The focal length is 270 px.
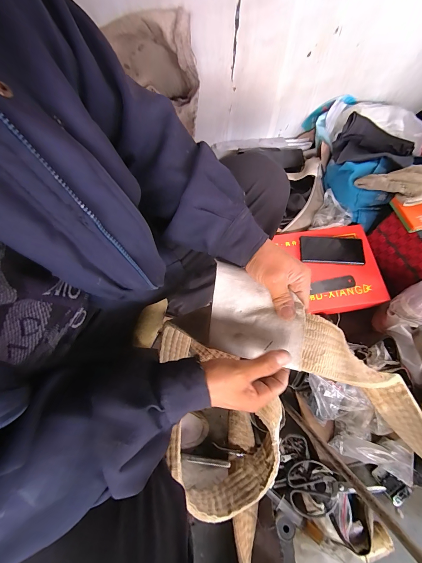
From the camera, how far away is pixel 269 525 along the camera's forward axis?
0.541 metres

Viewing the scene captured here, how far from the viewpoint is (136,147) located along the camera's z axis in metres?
0.304

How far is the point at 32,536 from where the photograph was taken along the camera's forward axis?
23.8 cm

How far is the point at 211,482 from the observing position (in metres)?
0.605

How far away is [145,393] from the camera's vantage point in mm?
291

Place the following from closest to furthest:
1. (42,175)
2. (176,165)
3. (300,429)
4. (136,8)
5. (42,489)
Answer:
(42,175) → (42,489) → (176,165) → (136,8) → (300,429)

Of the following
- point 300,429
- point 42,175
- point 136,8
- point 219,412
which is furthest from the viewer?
point 219,412

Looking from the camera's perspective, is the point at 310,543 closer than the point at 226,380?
No

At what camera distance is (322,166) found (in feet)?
2.358

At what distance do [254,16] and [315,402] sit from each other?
77.4cm

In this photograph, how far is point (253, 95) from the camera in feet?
2.137

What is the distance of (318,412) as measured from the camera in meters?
0.575

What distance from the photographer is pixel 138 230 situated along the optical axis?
257mm

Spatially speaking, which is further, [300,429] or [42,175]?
[300,429]

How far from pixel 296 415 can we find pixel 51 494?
467 millimetres

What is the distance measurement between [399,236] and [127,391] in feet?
2.121

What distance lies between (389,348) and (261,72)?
2.240 ft

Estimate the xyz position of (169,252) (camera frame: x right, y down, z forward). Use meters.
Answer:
(-0.064, -0.044, 0.416)

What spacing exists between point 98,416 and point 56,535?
0.099 m

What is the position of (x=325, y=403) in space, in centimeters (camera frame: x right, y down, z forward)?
(23.8, 25.2, 56.4)

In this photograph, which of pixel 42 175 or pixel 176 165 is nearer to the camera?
pixel 42 175

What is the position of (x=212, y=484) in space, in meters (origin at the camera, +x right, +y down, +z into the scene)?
(0.003, 0.448, 0.602)

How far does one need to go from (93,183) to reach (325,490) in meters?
0.669
